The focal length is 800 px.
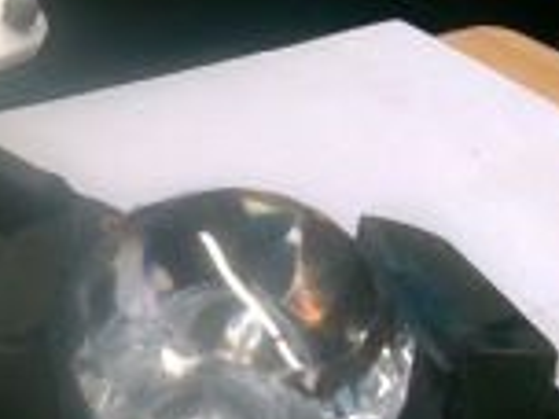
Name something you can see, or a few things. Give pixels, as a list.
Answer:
- clear faceted knob (237, 347)

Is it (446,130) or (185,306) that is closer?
(185,306)

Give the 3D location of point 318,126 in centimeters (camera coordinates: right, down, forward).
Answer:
(2.0, -4.7, 47.7)

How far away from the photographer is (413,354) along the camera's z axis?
8.6cm

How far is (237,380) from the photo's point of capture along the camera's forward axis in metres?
0.078

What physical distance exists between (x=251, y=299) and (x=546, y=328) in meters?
0.291

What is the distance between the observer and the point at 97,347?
80 millimetres

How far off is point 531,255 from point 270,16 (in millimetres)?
893

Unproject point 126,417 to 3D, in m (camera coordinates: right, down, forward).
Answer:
(-0.015, 0.021, 0.077)

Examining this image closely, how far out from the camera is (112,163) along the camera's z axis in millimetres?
431

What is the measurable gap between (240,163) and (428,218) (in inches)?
4.05

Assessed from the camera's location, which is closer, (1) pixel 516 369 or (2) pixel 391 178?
(1) pixel 516 369

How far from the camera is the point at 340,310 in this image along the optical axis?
8.4cm

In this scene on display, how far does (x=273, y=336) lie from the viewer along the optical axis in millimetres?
80

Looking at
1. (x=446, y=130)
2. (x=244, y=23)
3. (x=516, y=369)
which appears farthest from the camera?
(x=244, y=23)

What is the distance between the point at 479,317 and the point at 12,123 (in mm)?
424

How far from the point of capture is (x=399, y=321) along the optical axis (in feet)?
0.286

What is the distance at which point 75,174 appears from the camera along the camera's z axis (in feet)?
1.376
